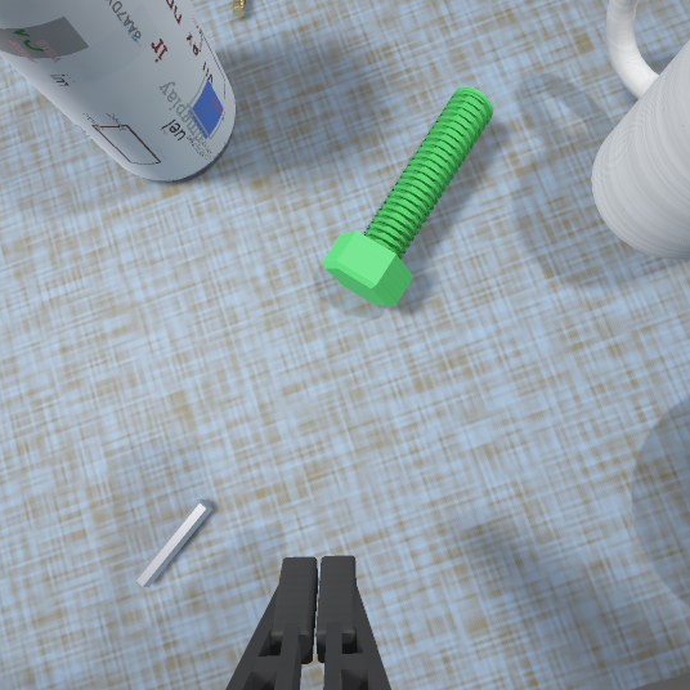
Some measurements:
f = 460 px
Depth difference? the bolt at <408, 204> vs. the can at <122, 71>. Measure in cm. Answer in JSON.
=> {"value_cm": 3.4}
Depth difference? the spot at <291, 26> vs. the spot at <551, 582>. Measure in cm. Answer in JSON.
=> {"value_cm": 4.1}
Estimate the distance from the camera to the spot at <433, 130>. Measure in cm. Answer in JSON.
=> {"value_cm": 19.4}
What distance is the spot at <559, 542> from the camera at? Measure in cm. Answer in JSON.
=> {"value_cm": 18.8}
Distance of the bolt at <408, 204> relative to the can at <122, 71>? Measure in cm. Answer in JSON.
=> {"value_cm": 10.9}
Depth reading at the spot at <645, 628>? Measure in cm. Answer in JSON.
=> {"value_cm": 18.1}
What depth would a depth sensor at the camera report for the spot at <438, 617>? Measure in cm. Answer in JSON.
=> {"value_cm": 18.8}
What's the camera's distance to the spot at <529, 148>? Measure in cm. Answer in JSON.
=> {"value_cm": 21.0}
